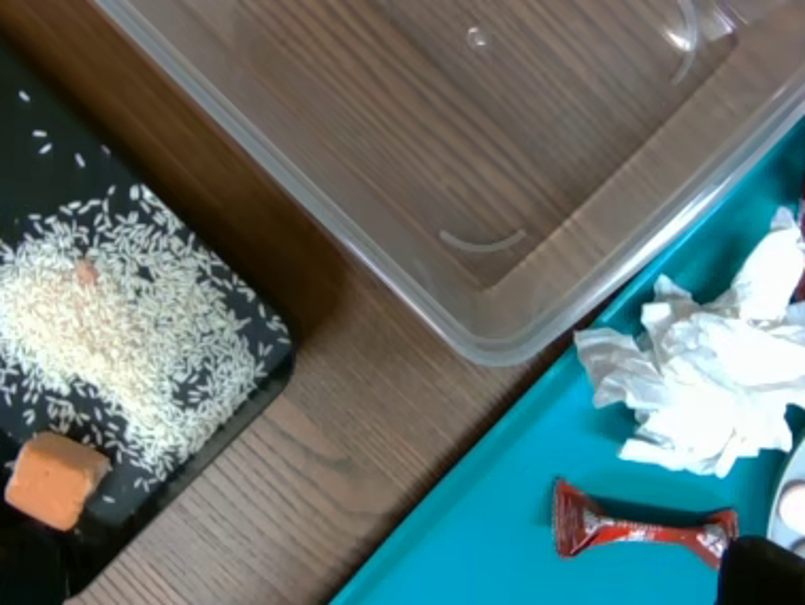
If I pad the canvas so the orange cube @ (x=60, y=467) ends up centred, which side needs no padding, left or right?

right

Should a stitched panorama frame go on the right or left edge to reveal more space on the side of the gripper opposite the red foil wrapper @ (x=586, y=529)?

left

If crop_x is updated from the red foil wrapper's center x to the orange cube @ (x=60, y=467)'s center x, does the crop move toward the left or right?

left

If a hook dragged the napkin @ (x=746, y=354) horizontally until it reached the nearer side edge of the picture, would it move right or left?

right

